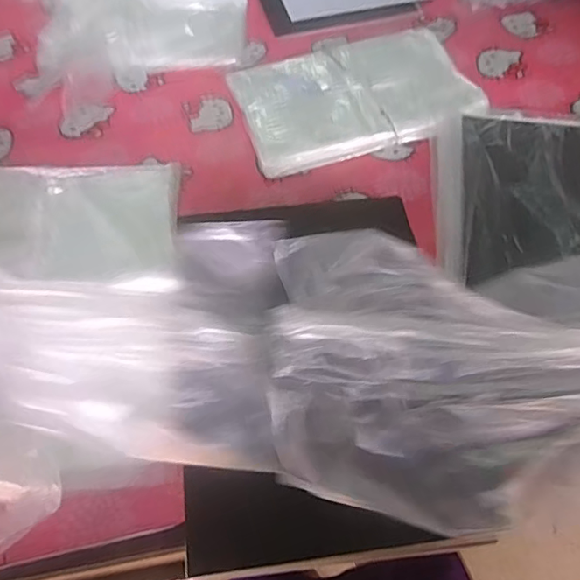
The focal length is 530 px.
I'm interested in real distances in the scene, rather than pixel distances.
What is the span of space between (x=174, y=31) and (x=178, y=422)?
2.591ft

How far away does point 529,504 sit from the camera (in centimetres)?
32.6

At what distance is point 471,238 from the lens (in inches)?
24.48

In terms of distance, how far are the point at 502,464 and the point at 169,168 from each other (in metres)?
0.58

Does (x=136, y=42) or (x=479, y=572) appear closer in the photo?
(x=136, y=42)

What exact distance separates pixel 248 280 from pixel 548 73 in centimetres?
71.3

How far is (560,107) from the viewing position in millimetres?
804

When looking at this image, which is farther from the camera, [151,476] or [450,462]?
[151,476]

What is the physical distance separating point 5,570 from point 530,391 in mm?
451

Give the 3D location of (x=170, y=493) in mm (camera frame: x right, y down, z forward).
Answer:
(-110, 189, 471)

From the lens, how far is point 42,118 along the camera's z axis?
0.85 m

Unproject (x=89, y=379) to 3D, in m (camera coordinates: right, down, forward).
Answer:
(-0.131, 0.061, 0.347)

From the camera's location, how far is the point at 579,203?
2.123ft

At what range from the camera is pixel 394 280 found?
356mm

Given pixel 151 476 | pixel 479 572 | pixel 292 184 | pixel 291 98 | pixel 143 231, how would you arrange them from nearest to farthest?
pixel 151 476, pixel 143 231, pixel 292 184, pixel 291 98, pixel 479 572

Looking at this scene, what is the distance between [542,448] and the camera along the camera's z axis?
32.4 cm

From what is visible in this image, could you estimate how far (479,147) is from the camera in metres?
0.72

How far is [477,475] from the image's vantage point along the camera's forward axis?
330mm

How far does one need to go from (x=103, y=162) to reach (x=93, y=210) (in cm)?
11.3

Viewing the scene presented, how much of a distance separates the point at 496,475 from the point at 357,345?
123mm

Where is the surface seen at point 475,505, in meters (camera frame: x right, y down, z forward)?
(0.121, 0.141, 0.329)

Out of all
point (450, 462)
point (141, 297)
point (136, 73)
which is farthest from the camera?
point (136, 73)

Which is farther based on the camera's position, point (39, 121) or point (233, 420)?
point (39, 121)
